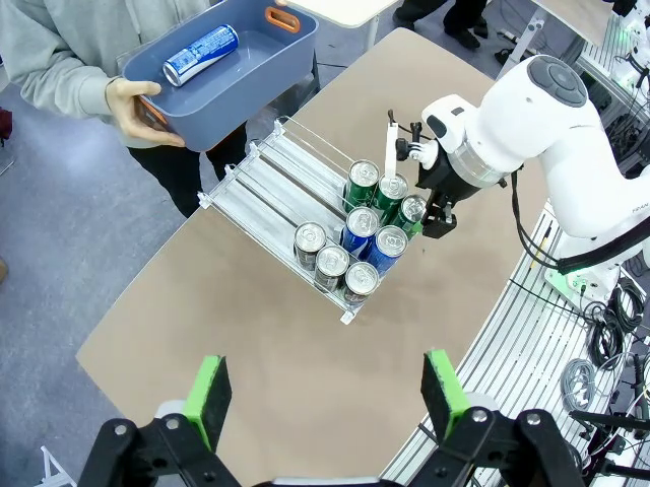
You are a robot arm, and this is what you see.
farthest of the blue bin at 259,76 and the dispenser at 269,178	dispenser
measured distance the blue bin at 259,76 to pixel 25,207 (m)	1.944
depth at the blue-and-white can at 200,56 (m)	0.542
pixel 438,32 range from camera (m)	2.174
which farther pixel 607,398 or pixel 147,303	pixel 607,398
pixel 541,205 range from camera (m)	0.764
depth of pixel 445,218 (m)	0.499
